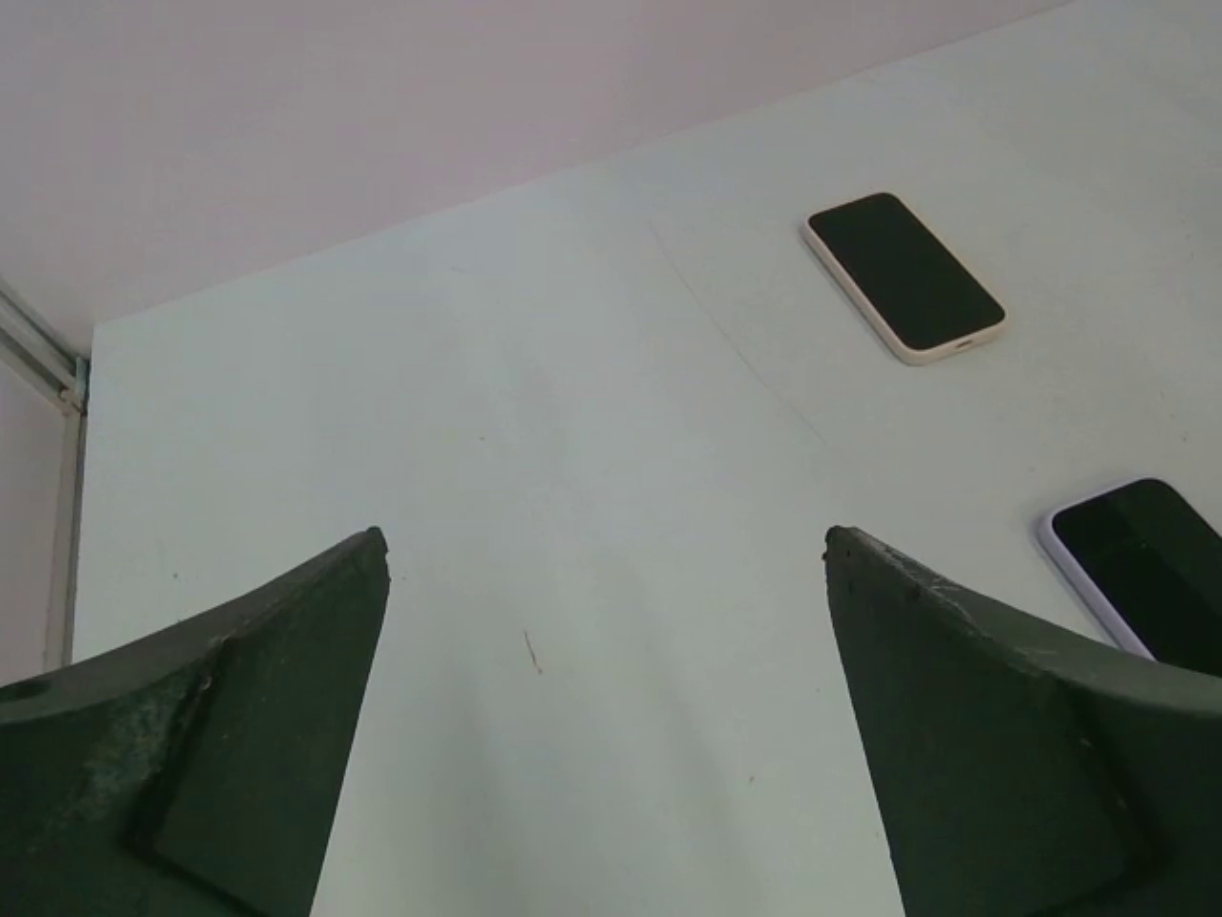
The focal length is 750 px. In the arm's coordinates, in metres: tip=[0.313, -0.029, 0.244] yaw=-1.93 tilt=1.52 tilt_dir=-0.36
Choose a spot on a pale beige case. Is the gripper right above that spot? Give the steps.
Pale beige case: pixel (913, 358)
Where the gripper would land: (686, 809)
Error right in the image ≈ 0.155 m
Error up in the image ≈ 0.248 m
Image right, in the arm's axes = (cos(yaw), sin(yaw)) = (cos(-1.93), sin(-1.93)) = (-0.352, -0.936)
Image up, in the arm's axes = (-sin(yaw), cos(yaw)) = (0.936, -0.352)
Move = error right * image right + error up * image up = 0.155 * (-0.352, -0.936) + 0.248 * (0.936, -0.352) = (0.178, -0.232) m
Target = tip + move = (0.313, -0.029) + (0.178, -0.232) = (0.491, -0.261) m
Distance to move = sqrt(0.178^2 + (-0.232)^2) = 0.292 m
Lined up (within 0.02 m)? 0.292 >= 0.02, so no
